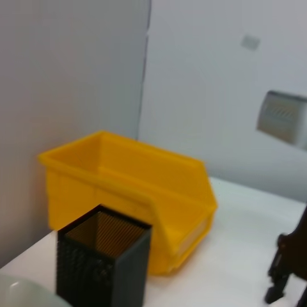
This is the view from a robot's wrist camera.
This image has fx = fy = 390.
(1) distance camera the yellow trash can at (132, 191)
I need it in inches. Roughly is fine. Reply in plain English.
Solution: The depth at the yellow trash can at (132, 191) is 18 inches.
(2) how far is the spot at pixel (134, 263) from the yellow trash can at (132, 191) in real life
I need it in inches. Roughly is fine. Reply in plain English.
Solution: The straight-line distance between the yellow trash can at (132, 191) and the spot at pixel (134, 263) is 4 inches.
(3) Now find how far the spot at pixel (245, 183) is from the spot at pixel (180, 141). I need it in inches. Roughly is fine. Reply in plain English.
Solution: The straight-line distance between the spot at pixel (180, 141) and the spot at pixel (245, 183) is 6 inches.
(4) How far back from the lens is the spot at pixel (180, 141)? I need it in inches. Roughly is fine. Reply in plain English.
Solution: Seen from the camera, the spot at pixel (180, 141) lies at a depth of 32 inches.
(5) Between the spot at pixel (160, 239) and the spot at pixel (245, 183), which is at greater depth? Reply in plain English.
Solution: Of the spot at pixel (160, 239) and the spot at pixel (245, 183), the camera is farther from the spot at pixel (245, 183).
